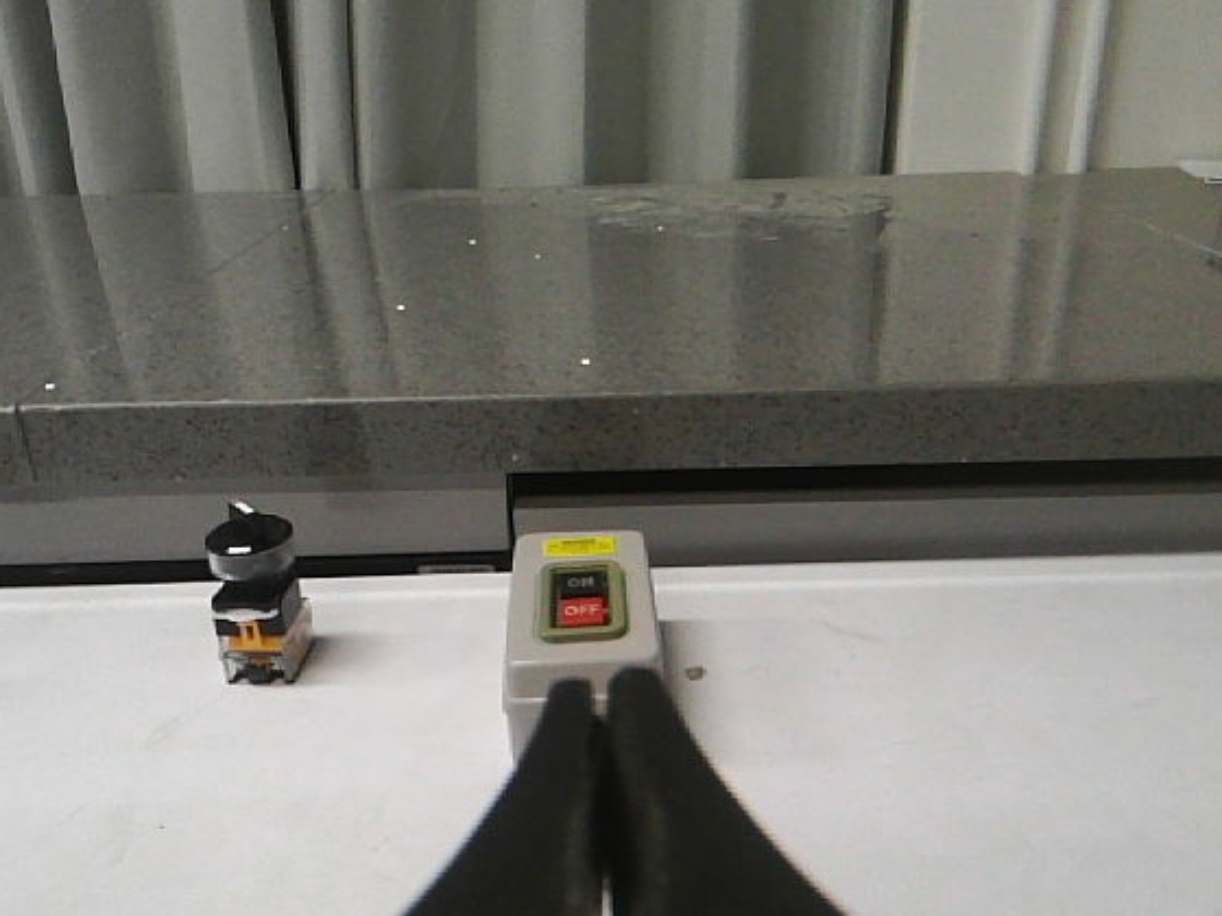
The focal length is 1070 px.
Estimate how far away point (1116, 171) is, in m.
1.06
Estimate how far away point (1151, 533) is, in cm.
53.9
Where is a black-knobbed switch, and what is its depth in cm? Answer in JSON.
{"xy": [256, 598], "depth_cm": 43.6}
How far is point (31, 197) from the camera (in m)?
1.03
